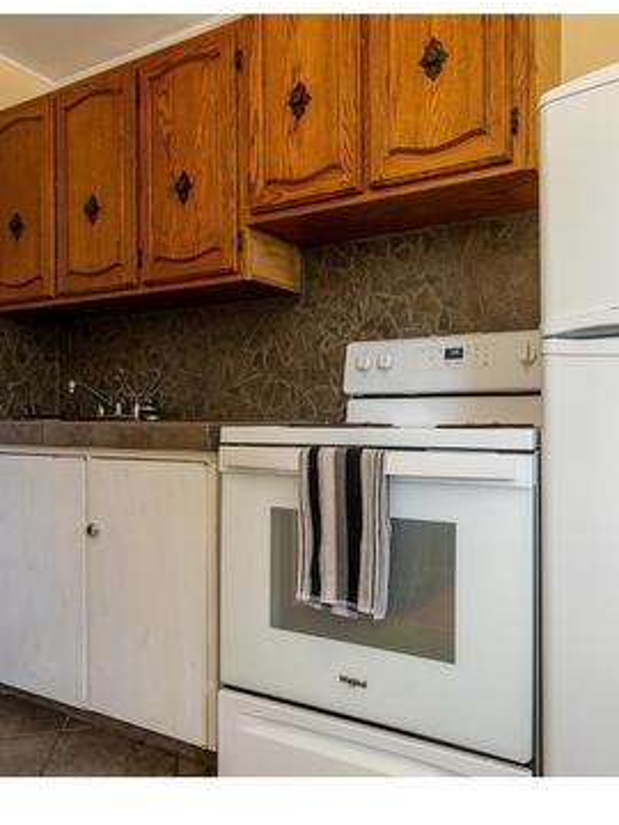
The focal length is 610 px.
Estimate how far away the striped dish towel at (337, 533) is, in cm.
124.8
